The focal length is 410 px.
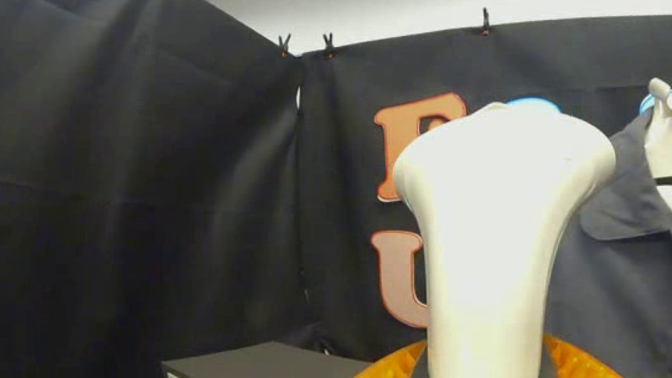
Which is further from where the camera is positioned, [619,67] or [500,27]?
[500,27]

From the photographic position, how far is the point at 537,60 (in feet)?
3.337

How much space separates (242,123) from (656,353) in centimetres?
119.6

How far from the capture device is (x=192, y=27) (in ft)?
3.470

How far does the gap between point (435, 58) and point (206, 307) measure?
1.083 metres

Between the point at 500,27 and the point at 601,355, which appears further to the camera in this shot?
the point at 500,27

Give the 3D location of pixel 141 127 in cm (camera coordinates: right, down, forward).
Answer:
(-50.3, -16.0, 92.8)

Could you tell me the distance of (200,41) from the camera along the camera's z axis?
42.70 inches

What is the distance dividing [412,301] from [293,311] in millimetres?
396

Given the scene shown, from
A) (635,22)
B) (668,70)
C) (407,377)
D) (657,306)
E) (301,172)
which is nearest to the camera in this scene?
(407,377)

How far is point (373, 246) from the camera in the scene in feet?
3.921

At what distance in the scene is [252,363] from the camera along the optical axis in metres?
0.719

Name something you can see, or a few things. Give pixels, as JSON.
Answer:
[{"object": "white garment steamer", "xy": [489, 291]}]

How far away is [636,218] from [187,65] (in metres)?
1.117

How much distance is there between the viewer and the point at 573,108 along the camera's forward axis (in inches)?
36.50

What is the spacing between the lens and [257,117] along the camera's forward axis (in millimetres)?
1279

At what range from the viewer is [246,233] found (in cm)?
118.2

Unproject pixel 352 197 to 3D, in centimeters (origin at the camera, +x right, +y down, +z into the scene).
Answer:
(5.1, 3.1, 127.1)
